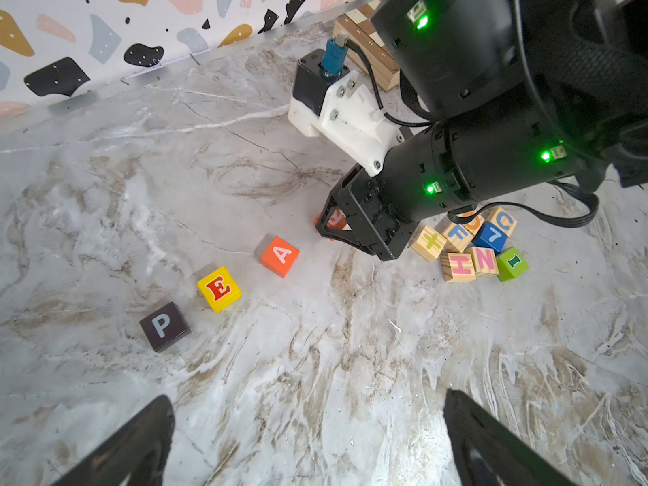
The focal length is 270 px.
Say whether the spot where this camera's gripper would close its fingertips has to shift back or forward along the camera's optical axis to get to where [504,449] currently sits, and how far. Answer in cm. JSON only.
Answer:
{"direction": "back", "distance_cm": 2.5}

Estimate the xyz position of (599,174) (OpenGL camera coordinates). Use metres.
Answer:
(0.132, 0.031, -0.139)

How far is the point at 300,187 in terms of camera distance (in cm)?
32.6

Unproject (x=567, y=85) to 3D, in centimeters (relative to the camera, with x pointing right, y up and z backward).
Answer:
(10.0, 6.0, -12.0)

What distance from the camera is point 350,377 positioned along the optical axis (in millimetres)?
260

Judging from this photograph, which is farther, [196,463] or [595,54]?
[196,463]

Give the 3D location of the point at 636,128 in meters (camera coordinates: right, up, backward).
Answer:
(0.116, 0.040, -0.110)

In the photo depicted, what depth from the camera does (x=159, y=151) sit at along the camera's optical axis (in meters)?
0.301

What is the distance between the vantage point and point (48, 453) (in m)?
0.189

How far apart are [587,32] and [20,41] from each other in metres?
0.444

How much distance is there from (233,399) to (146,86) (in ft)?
1.147

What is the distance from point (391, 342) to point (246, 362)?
14.5 centimetres

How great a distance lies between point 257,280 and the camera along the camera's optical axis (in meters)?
0.274

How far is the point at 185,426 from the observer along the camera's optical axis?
0.215 meters

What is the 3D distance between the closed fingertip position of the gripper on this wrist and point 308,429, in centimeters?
17.5

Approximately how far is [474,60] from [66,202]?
1.140 ft

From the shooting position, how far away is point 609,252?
40.3 cm

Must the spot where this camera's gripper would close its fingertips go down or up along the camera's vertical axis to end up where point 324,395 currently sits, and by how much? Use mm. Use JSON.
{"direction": "down", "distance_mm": 79}

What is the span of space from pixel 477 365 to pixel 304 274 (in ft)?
0.673

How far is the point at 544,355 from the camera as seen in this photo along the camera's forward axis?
0.318 metres

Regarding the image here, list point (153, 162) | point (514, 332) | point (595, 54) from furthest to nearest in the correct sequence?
point (514, 332), point (153, 162), point (595, 54)

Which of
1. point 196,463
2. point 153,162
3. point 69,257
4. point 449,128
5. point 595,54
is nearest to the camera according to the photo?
point 595,54

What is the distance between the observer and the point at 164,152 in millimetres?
302

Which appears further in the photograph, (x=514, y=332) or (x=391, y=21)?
(x=514, y=332)

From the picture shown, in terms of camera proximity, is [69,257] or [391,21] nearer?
[391,21]

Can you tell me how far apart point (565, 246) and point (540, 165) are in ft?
1.089

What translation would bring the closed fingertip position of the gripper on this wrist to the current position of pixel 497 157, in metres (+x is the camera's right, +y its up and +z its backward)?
(0.096, 0.096, -0.058)
